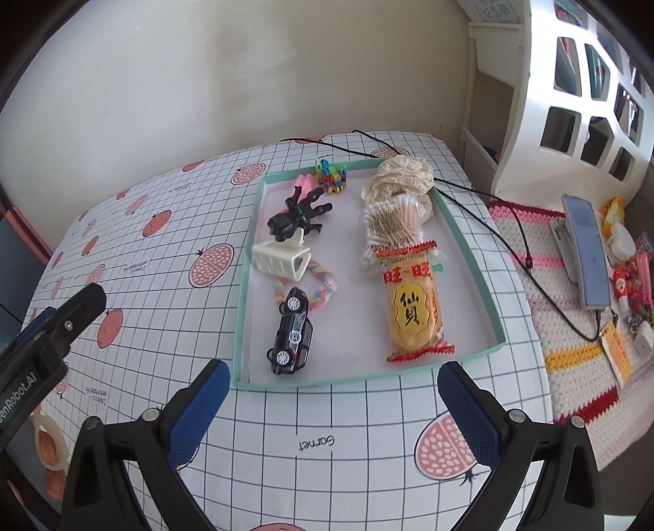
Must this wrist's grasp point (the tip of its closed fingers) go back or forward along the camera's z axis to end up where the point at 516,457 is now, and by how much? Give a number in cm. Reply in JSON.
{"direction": "back", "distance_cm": 8.7}

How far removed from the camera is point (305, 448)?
0.583 ft

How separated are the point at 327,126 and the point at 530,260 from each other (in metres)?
0.510

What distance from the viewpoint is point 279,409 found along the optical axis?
0.652 feet

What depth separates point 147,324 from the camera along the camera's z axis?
262 mm

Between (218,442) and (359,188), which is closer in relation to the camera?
(218,442)

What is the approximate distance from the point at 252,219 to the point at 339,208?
113 mm

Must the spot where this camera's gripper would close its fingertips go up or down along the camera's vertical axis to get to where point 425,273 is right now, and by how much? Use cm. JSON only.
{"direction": "up", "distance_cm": 4.9}

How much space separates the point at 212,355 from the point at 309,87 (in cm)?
55.3

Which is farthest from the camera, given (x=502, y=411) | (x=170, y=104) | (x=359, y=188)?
(x=170, y=104)

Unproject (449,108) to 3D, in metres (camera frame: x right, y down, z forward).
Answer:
(0.275, -0.420, 0.426)

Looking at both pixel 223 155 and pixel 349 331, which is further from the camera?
pixel 223 155

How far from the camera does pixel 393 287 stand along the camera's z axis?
0.206 metres

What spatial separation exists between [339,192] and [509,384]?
0.316 meters

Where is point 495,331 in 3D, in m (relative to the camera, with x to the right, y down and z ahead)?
(0.147, 0.039, 0.189)

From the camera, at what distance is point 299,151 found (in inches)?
17.30

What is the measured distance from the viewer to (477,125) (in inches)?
16.72

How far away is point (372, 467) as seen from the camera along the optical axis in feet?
0.534

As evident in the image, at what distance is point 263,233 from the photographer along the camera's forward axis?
311mm

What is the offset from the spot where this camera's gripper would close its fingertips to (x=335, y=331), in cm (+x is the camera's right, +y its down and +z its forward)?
(0.2, 0.4, 10.1)

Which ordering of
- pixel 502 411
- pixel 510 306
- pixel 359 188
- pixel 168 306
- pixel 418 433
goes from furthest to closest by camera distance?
pixel 359 188 > pixel 168 306 > pixel 510 306 > pixel 418 433 > pixel 502 411

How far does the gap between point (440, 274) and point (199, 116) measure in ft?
2.120

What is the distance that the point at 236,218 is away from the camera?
345 mm

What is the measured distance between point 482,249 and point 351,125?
1.424ft

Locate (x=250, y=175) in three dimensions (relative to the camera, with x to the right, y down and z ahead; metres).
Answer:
(-0.148, -0.206, 0.410)

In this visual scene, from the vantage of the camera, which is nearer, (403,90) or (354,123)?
(403,90)

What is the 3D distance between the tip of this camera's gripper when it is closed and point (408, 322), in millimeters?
88
